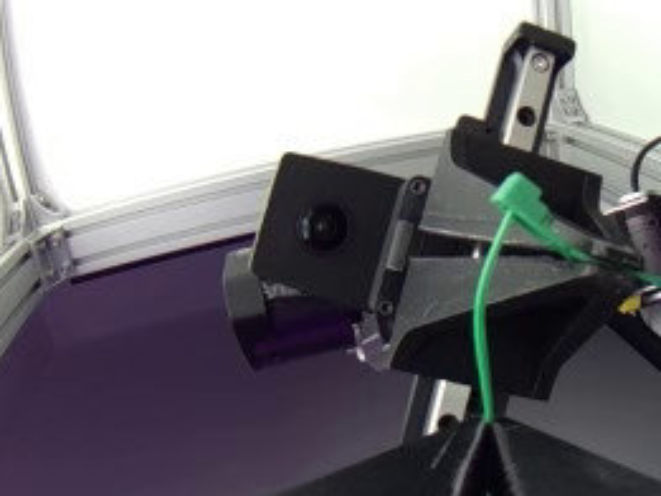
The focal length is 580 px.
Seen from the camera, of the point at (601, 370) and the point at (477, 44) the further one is the point at (601, 370).
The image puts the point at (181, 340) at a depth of 8.7 feet.
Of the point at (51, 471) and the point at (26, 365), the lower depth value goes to the point at (51, 471).
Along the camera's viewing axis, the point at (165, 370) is 7.9 feet out.
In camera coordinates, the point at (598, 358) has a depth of 6.0 feet.
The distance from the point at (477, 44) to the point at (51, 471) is 6.7 feet.
